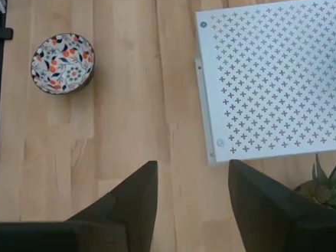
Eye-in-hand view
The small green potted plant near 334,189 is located 32cm from the end effector's fingertips.
